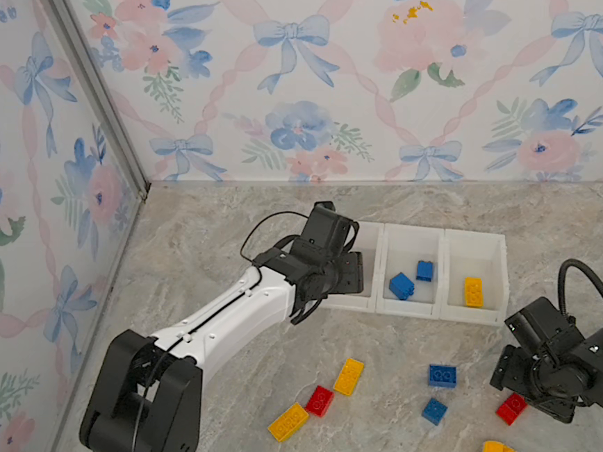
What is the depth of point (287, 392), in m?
0.914
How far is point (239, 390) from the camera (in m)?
0.917
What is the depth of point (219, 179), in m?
1.261
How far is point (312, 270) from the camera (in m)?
0.652
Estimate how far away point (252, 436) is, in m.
0.866
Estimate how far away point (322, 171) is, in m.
1.241
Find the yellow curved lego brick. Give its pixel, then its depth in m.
(474, 289), 1.027 m
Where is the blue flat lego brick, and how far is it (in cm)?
(440, 376), 91.4 cm
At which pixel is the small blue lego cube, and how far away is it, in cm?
(435, 411), 87.3 cm
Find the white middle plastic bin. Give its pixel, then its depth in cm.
(412, 258), 108.8 cm
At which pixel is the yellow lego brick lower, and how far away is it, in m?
(282, 428), 0.856 m
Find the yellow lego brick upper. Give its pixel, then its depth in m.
(349, 378), 0.911 m
